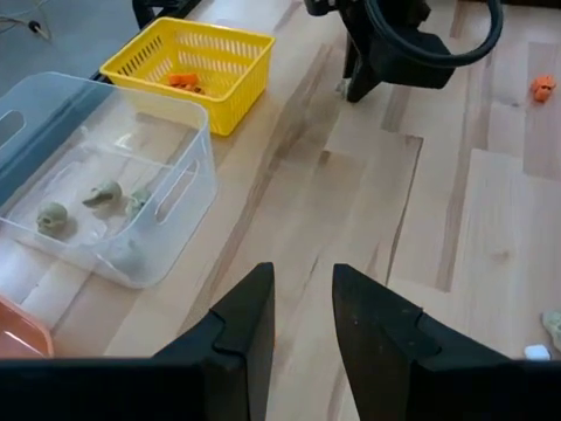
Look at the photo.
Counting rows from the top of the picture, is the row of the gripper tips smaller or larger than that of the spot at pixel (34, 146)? Larger.
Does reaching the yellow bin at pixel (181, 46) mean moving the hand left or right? Left.
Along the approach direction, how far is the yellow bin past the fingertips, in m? Around 0.394m.
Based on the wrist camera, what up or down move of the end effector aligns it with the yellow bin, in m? Up by 0.090m.
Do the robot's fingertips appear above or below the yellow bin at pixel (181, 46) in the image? Below.
